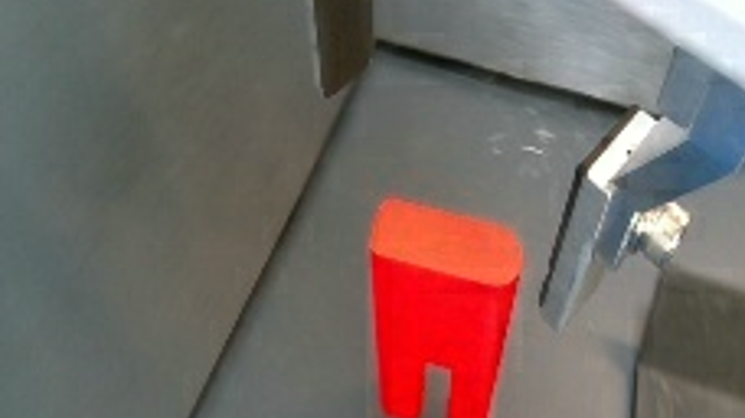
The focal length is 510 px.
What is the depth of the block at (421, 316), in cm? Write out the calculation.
Actual size ≈ 5.2 cm
Endpoints: (374, 306), (508, 336)
Apparent size = √((508 - 374)² + (336 - 306)²) = 137 px
Distance = focal length · actual size / apparent size = 510 · 5.2 / 137 = 19.4 cm
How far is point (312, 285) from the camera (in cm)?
29.4
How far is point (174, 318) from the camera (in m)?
0.250
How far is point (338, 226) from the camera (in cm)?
31.4
